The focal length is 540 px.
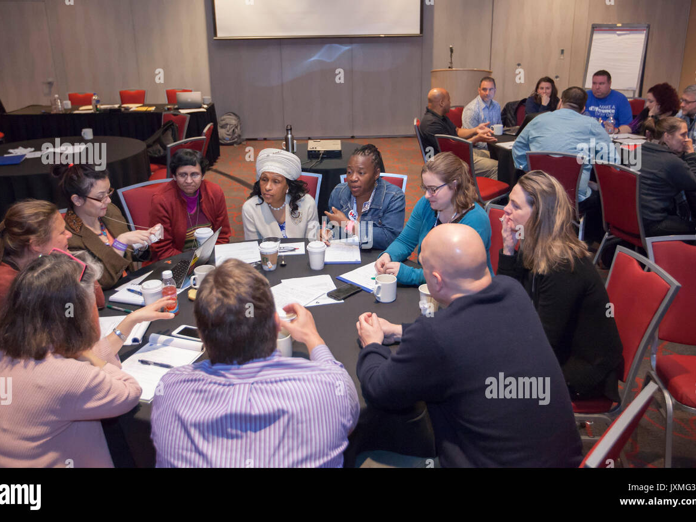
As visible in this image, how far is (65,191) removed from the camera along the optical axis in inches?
114

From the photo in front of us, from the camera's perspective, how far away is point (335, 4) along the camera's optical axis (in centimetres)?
951

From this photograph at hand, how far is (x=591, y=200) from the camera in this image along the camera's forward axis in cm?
477

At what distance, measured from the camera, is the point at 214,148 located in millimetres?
8650

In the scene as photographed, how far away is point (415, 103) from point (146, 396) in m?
9.34

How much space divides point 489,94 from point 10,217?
5.69 m

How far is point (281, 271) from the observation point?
8.62ft

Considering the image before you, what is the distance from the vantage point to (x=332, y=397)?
1.33 metres

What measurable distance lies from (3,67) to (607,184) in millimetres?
10330

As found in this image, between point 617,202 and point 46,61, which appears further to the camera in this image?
point 46,61

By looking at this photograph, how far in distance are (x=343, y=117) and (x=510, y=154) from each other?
549cm

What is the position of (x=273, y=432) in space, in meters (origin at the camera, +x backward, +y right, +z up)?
(-1.25, -0.17, -0.40)

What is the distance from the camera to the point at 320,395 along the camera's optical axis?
1.32m

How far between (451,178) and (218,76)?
8.32 meters

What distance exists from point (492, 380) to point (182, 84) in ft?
32.3

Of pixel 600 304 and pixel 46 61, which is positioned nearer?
pixel 600 304

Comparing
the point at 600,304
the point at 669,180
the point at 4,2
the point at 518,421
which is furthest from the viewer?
the point at 4,2

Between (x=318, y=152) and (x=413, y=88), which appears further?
(x=413, y=88)

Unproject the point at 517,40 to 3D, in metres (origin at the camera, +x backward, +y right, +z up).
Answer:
(-9.80, 3.10, 4.02)

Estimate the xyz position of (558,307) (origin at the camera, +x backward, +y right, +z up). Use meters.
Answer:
(-2.02, 0.79, -0.18)

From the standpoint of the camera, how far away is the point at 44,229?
7.08 feet

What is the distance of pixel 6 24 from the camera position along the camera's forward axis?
9423 millimetres

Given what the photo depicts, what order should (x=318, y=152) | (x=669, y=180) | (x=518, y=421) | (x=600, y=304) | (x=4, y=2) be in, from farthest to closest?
(x=4, y=2) > (x=318, y=152) > (x=669, y=180) > (x=600, y=304) > (x=518, y=421)
